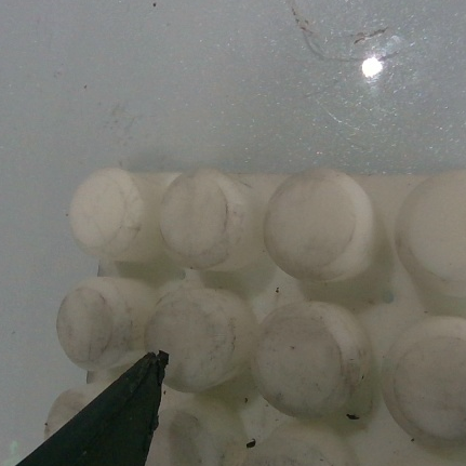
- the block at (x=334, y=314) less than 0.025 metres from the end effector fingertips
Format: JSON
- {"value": true}
